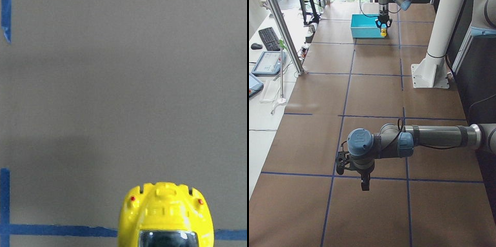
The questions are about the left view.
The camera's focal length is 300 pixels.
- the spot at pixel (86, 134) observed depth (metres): 0.284
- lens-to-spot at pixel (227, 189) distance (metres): 0.268
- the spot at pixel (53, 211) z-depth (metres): 0.283
